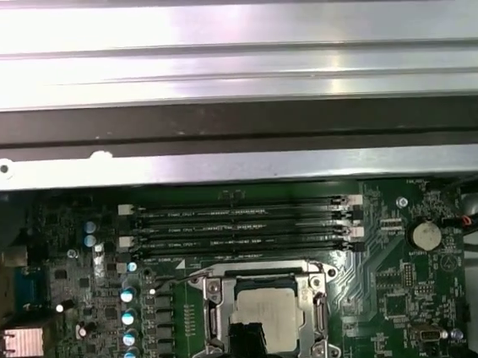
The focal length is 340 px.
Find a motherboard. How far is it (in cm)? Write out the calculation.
Pixel: (346, 268)
Edge pixels: (17, 291), (464, 292)
Apparent size = √((464 - 17)² + (292 - 291)²) = 447 px
True size ≈ 30.6 cm
Distance = focal length · true size / apparent size = 340 · 30.6 / 447 = 23.3 cm
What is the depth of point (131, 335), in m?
0.220
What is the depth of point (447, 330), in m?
0.234
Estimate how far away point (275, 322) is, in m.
0.223
